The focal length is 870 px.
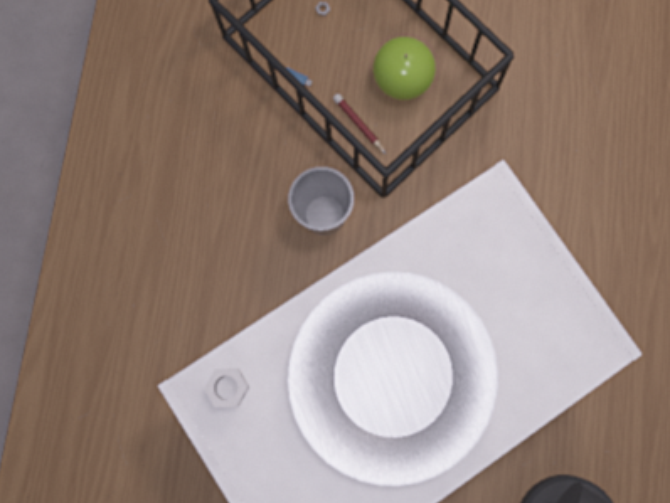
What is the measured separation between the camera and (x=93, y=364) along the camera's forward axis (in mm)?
1058

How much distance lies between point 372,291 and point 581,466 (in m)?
0.412

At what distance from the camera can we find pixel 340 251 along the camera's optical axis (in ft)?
3.509

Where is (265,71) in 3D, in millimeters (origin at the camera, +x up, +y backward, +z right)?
(227, -1098, -87)

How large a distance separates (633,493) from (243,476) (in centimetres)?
49.9

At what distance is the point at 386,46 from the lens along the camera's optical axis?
1.047 meters

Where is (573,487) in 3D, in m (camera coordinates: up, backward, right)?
(-0.240, -0.885, 0.243)

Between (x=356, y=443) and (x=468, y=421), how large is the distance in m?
0.100

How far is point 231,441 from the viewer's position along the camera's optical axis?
778 millimetres

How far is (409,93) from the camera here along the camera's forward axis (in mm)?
1049

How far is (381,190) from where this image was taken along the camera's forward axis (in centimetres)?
106.8

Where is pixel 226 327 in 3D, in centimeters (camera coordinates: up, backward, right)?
(-8.9, -105.9, -12.7)

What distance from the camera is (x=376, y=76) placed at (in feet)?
3.469

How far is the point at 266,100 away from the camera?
3.620ft

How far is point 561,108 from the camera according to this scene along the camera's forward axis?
1.090 meters
